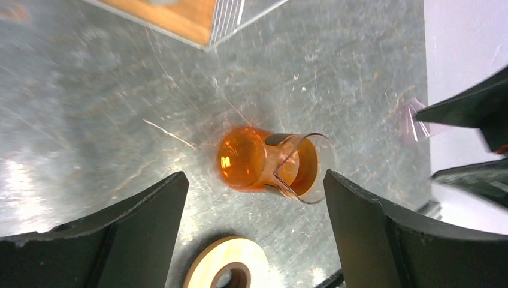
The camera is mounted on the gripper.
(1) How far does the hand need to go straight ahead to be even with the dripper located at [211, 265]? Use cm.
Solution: approx. 0.5 cm
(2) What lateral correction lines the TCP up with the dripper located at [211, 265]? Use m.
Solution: 0.054 m to the left
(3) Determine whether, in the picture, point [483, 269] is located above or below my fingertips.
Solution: below
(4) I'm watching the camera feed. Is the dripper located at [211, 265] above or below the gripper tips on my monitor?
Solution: below
